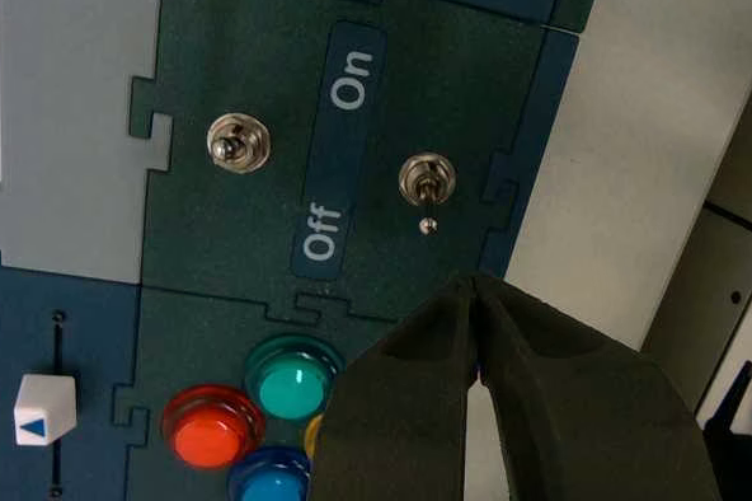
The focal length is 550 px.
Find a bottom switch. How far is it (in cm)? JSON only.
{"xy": [43, 411], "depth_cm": 16.1}
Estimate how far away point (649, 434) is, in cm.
7.0
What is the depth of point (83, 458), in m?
0.186
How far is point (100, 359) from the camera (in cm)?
17.3
